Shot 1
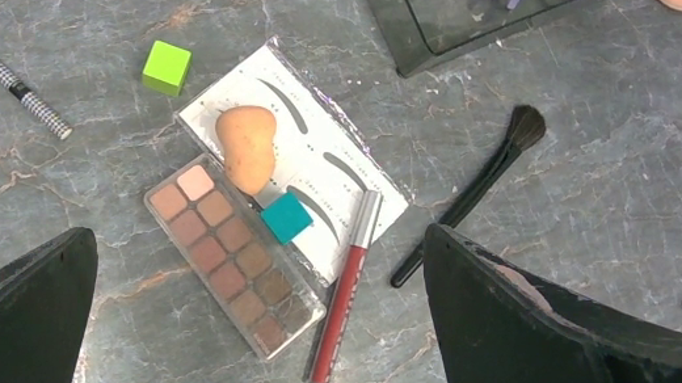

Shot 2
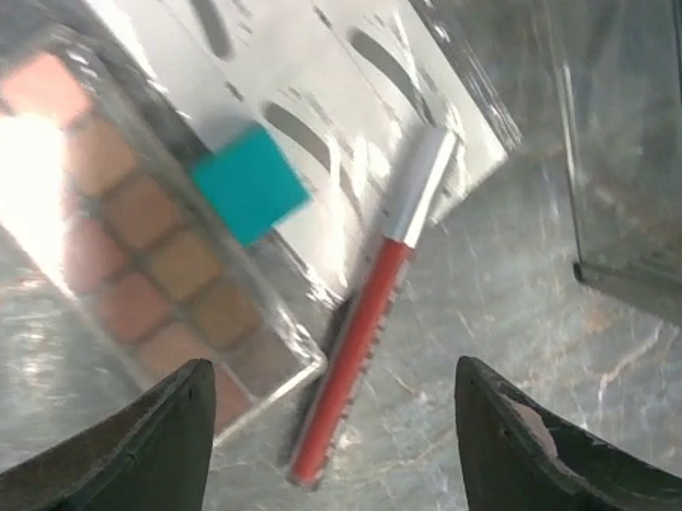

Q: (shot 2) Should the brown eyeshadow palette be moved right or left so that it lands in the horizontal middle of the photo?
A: right
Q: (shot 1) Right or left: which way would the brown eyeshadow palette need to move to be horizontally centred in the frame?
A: right
